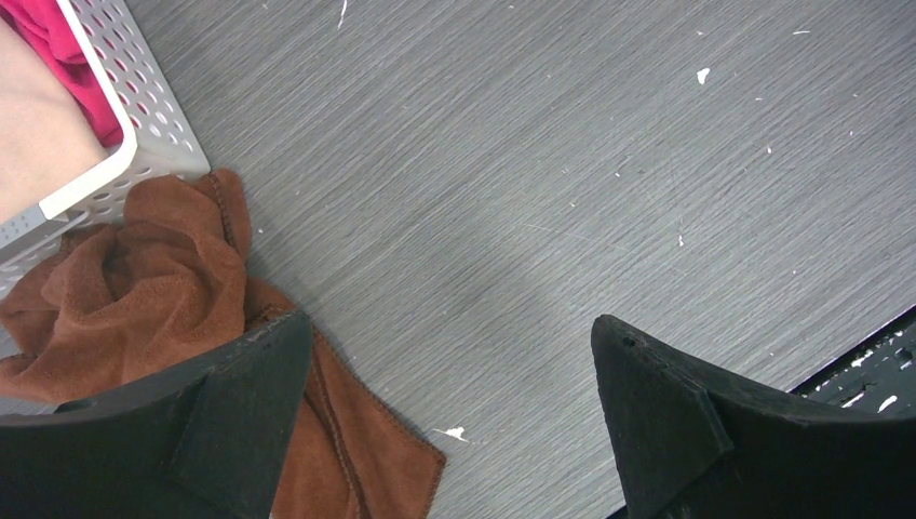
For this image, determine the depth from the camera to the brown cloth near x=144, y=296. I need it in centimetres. approx. 25.0 cm
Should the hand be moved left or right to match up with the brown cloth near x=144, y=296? left
